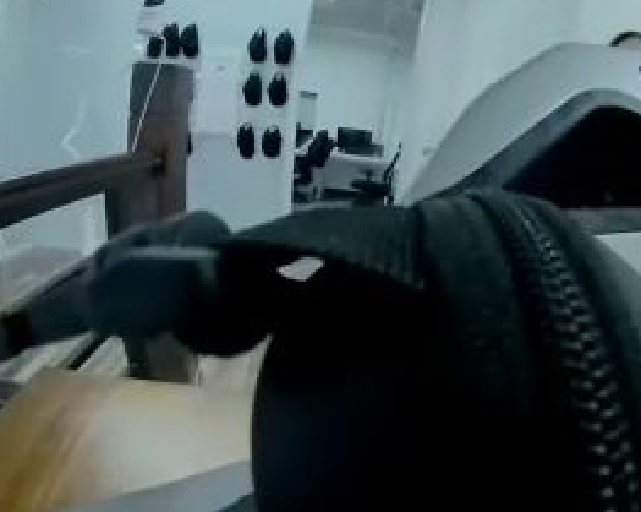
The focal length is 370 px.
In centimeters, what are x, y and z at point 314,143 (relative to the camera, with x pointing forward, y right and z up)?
(581.6, -14.6, 173.5)

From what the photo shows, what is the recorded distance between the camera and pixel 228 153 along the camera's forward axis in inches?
119.85

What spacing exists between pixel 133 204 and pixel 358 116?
4.983 m

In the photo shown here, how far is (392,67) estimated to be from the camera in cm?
532.5

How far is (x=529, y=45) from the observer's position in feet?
3.977

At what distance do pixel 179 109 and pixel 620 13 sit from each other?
57.14 inches

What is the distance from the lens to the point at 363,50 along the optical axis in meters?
5.305

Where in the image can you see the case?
(466, 439)

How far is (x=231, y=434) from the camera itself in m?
0.502

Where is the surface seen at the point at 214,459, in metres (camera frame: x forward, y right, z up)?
(0.466, -0.149, -0.254)

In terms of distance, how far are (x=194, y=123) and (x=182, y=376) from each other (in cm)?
219.8

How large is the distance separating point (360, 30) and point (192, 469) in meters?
6.053

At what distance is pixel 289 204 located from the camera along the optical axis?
310.7cm

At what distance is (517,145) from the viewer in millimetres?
87

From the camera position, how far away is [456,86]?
2.434 metres
